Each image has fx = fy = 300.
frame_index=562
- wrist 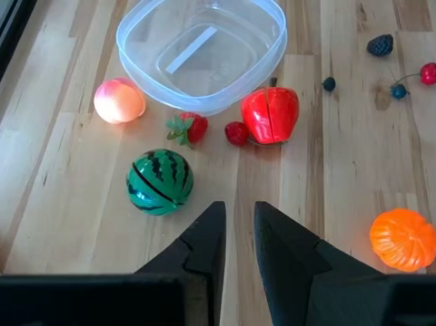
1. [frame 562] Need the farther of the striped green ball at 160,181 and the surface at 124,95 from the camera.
the surface at 124,95
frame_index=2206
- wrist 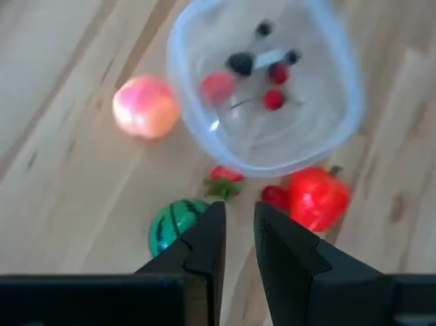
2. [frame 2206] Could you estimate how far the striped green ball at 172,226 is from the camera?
approx. 21.7 cm
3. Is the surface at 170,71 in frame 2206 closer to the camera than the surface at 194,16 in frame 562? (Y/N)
Y
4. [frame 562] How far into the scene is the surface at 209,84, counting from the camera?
approx. 35.1 cm
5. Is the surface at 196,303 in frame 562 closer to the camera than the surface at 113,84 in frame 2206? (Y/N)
Y
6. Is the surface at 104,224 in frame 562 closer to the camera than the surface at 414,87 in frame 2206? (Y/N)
Y
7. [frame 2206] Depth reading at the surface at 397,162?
approx. 35.1 cm
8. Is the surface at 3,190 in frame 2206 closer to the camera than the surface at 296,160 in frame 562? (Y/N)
Y
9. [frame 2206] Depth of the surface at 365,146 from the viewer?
approx. 34.0 cm
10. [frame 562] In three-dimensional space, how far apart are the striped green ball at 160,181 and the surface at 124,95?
approx. 11.7 cm
